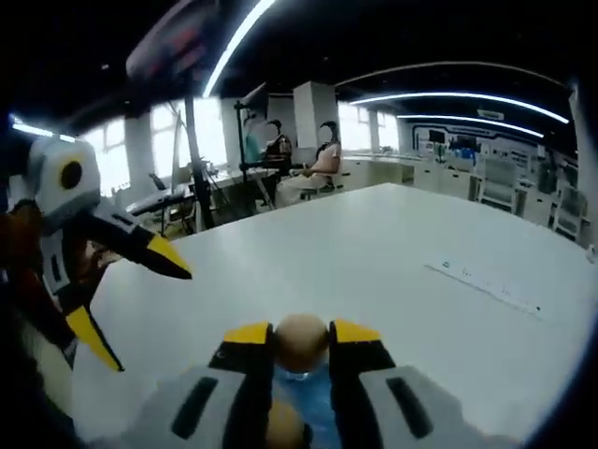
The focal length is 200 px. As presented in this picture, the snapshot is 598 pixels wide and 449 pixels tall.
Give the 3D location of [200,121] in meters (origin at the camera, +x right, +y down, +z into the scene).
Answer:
(-2.216, -2.405, 3.368)

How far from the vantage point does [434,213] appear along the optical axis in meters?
0.700

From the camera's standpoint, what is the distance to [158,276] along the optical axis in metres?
0.342

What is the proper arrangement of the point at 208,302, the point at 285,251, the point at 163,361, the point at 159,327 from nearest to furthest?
the point at 163,361 < the point at 159,327 < the point at 208,302 < the point at 285,251

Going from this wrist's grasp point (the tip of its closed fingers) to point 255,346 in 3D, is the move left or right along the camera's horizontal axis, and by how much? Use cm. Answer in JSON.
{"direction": "left", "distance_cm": 3.2}

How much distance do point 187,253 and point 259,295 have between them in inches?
10.98

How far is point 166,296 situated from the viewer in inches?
11.07

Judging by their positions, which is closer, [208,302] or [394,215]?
[208,302]

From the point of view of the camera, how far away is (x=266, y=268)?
37.6 cm

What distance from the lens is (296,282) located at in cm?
32.8

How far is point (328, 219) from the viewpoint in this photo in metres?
0.672

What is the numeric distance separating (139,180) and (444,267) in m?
4.616

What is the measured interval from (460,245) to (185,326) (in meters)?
0.633

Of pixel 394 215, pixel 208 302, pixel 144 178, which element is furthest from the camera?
pixel 144 178

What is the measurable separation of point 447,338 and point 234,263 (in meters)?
0.409

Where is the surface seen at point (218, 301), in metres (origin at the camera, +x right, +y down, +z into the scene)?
(-0.134, 0.113, 0.280)

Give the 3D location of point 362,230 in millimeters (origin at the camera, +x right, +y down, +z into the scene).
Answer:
(174, -2, 551)

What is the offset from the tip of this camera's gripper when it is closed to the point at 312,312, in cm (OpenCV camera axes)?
(0.3, 5.8, 12.8)

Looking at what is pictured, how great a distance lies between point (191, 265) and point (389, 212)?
2.295 ft

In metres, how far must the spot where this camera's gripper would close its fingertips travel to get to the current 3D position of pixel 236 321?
0.166

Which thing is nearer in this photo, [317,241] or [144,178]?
[317,241]

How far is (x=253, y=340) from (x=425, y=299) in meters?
0.280

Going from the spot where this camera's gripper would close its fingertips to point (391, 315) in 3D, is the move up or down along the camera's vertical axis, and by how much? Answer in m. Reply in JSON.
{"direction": "down", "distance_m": 0.061}

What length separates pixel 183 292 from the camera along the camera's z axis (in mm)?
297

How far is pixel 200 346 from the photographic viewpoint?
0.623ft

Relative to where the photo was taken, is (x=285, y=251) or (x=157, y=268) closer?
(x=157, y=268)

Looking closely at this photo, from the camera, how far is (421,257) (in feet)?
1.230
